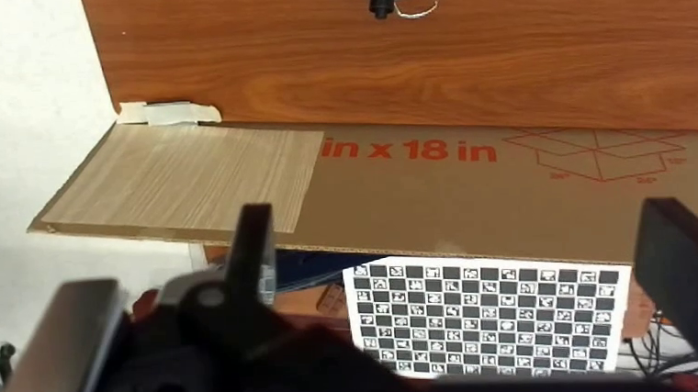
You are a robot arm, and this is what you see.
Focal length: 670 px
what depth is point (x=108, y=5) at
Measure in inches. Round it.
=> About 24 in.
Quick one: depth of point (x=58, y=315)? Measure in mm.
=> 106 mm.
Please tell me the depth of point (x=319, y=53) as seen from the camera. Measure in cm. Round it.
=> Its depth is about 60 cm.
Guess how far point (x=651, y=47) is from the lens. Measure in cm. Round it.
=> Depth: 55 cm.
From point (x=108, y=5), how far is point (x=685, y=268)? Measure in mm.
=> I'd say 582 mm.
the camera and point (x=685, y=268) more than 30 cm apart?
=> nope
